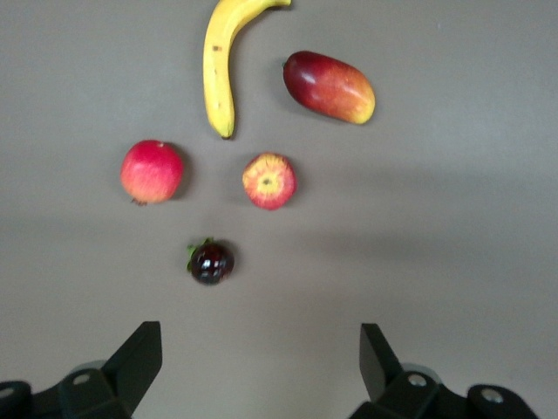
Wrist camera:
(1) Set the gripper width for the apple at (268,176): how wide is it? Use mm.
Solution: about 64 mm
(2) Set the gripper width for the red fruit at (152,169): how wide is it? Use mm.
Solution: about 72 mm
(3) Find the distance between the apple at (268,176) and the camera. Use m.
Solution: about 0.406 m
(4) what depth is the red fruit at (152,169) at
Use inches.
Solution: about 15.9 in
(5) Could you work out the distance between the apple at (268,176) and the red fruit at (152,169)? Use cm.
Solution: about 14.0 cm
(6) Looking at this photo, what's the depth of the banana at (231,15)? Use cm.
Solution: about 39.7 cm
